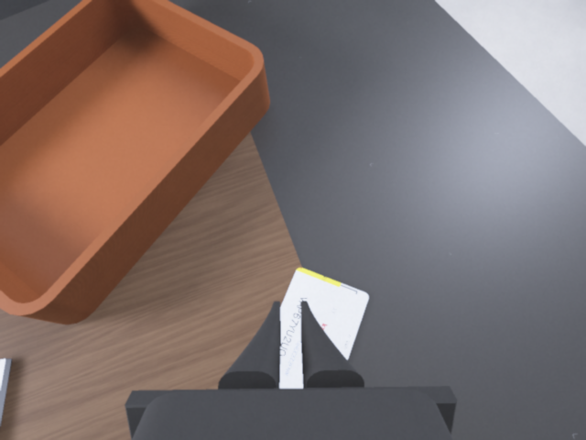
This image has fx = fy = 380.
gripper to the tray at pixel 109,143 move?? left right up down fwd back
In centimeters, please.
left 15.1 cm; up 4.5 cm; forward 19.3 cm

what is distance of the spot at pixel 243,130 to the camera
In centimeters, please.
31.1 cm

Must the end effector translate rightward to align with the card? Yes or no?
yes

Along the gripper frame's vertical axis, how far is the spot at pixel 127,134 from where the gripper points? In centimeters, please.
up 5.2 cm

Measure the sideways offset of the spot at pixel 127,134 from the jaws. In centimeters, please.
left 13.7 cm

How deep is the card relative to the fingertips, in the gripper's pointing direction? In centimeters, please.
9.5 cm

